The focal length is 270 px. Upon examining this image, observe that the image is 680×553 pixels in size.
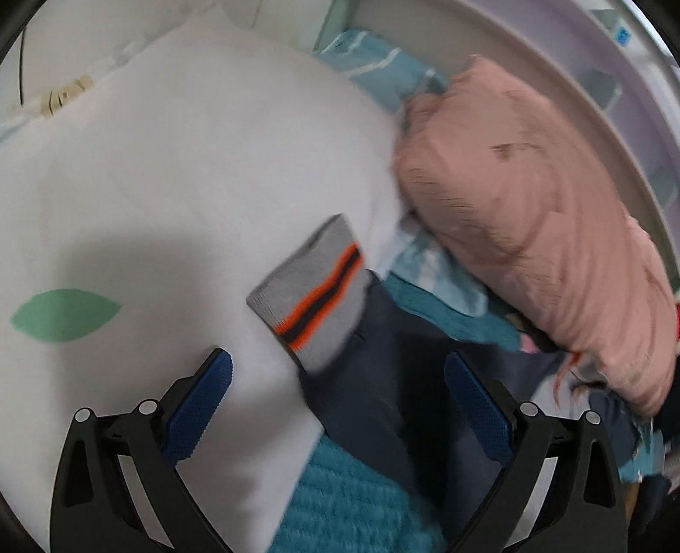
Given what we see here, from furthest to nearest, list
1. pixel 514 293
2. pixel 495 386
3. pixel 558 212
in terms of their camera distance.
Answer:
pixel 514 293 > pixel 558 212 > pixel 495 386

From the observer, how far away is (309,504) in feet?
0.394

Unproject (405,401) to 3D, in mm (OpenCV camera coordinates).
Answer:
(46, 87, 169)

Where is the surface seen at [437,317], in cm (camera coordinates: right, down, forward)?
(8.8, 3.7, 23.1)

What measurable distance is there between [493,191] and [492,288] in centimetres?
12.4

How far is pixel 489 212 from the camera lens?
200mm

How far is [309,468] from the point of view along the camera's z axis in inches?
5.30

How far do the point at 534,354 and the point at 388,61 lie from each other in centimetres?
60.3

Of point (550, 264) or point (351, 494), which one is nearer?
point (351, 494)

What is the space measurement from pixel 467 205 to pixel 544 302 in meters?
0.148

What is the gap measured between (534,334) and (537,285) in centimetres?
9.5

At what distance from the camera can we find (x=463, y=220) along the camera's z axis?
224 millimetres

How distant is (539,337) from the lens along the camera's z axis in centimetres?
27.8

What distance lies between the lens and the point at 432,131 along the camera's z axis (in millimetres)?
198

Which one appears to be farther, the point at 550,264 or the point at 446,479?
the point at 550,264

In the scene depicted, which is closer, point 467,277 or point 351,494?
point 351,494

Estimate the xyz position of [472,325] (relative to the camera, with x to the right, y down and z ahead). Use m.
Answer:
(0.132, 0.049, 0.243)

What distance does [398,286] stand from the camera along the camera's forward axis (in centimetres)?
23.8

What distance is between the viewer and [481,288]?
279mm

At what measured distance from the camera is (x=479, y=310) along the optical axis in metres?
0.259

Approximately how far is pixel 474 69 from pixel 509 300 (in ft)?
1.358

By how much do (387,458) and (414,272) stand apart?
168 mm

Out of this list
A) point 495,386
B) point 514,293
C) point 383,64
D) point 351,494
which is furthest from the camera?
point 383,64
